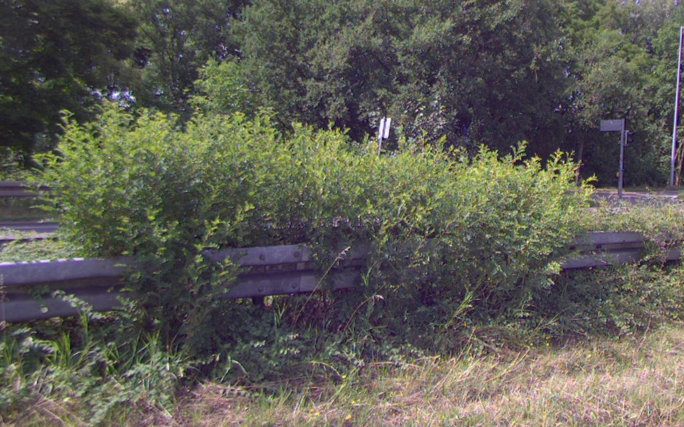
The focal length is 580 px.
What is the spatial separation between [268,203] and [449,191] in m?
1.39

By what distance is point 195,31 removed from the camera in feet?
130

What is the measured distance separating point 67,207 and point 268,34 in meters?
23.8

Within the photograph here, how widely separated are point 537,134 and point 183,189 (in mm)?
28764

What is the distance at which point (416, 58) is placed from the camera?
64.5 ft

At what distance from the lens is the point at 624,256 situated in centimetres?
489

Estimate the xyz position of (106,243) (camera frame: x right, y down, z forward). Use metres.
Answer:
(-1.25, 0.15, 3.32)

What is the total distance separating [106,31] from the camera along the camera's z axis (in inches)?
629

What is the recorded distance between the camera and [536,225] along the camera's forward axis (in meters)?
4.15

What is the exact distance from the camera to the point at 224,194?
3.59m

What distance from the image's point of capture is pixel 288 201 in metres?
3.88

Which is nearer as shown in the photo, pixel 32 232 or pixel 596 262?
pixel 32 232

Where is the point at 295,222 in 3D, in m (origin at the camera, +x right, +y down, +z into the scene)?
(-0.29, 0.05, 3.87)

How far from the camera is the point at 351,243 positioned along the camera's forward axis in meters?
3.91

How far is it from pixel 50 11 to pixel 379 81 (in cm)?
1145

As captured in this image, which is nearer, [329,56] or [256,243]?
[256,243]

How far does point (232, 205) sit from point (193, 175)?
1.14ft

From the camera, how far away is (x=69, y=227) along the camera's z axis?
135 inches

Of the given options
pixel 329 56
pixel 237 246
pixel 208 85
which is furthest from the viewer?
pixel 208 85

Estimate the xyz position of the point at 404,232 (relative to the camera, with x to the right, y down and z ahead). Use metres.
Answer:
(0.44, 0.12, 4.01)

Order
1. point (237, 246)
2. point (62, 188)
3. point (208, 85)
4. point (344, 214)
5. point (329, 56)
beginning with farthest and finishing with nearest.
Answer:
point (208, 85) → point (329, 56) → point (237, 246) → point (344, 214) → point (62, 188)

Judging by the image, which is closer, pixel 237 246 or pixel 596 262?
pixel 237 246

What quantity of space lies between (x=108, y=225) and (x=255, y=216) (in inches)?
32.3
